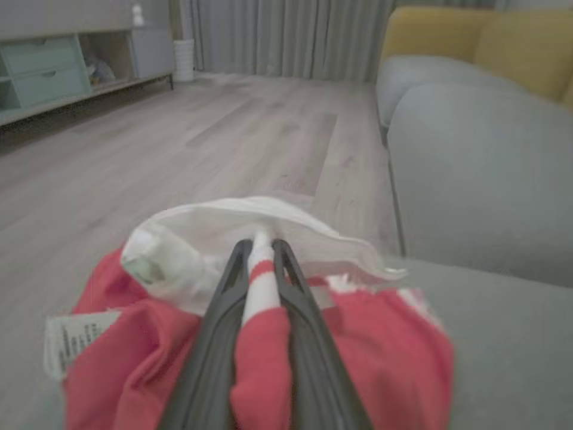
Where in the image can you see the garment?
(262, 352)

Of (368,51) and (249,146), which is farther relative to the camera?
(368,51)

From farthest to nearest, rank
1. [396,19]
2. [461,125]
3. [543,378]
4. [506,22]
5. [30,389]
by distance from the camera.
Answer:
[396,19] → [506,22] → [461,125] → [30,389] → [543,378]

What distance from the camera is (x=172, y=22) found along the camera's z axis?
260.3cm

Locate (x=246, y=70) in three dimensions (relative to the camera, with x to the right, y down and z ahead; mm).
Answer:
(-463, -1643, 3337)

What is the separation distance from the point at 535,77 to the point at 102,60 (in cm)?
259.4

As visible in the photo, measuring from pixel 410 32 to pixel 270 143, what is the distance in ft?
4.986

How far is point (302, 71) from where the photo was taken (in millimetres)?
3247

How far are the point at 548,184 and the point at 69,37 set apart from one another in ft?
6.887

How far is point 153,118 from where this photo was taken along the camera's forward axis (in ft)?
6.083

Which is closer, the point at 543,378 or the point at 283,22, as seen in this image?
the point at 543,378

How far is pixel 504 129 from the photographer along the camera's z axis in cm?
71.4

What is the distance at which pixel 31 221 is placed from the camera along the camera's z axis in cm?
90.0

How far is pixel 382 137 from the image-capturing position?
1686 millimetres

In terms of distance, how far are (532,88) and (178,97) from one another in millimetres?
2227

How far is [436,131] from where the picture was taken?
781 mm

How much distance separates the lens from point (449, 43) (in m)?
2.181

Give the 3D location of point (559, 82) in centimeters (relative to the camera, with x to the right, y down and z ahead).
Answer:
(108.7, -53.0, 121.2)
